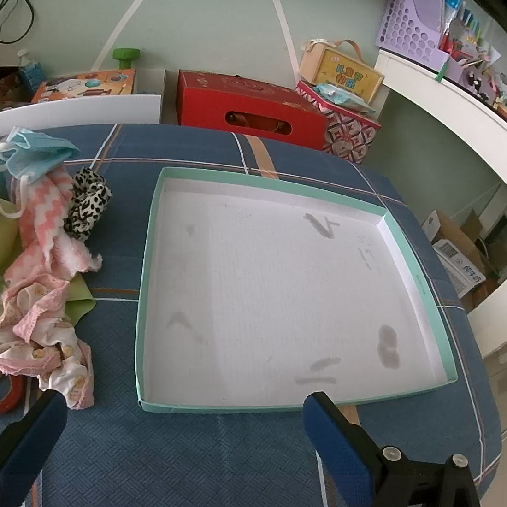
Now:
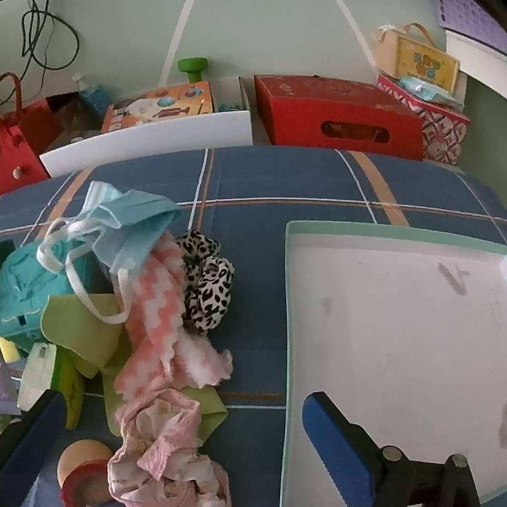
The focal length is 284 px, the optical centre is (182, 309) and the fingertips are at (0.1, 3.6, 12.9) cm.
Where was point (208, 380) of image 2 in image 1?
[78, 267]
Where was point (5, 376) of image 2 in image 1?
out of view
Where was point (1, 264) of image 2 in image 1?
out of view
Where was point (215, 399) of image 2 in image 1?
[84, 289]
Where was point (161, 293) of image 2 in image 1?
[50, 201]
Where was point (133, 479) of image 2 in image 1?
[8, 342]
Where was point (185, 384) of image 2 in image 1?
[60, 275]
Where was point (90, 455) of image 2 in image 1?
out of view
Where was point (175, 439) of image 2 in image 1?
[45, 305]
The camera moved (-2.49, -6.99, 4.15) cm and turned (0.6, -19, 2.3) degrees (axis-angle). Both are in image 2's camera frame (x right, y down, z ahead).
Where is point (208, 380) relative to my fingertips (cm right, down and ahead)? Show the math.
Same point in image 1: (78, 267)
Lens distortion: small
Without the rotation = (78, 267) rotated by (-0.6, 19, -2.3) degrees = (175, 275)
Disparity in y = 275 − 380 = -105 px
Pixels from centre = 275 − 309 = -34 px
Depth = (focal length × move down − pixels from centre × move ahead) / disparity = (284 × (-6.99) − (-34) × 4.15) / (-105) = (-1985.16 − (-141.1)) / (-105) = -1844.06 / (-105) = 17.6 cm
Right of the camera = (x − centre x) × depth / focal length = (208 − 182) × 17.6 / 284 = 1.6 cm
Down from the camera = (y − centre y) × depth / focal length = (380 − 309) × 17.6 / 284 = 4.4 cm
Offset = (right, down, depth) − fingertips = (1.6, 4.4, 17.6) − (0.1, 3.6, 12.9) = (1.5, 0.8, 4.7) cm
Would closing now pinch that exact spot? no
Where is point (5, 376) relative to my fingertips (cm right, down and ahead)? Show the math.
Same point in image 1: out of view, so can't triangulate
Depth ≈ 17.0 cm
Right of the camera ≈ -12.6 cm
Down from the camera ≈ 4.8 cm
Offset = (right, down, depth) − fingertips = (-12.6, 4.8, 17.0) − (0.1, 3.6, 12.9) = (-12.7, 1.2, 4.1) cm
Would closing now pinch that exact spot? no
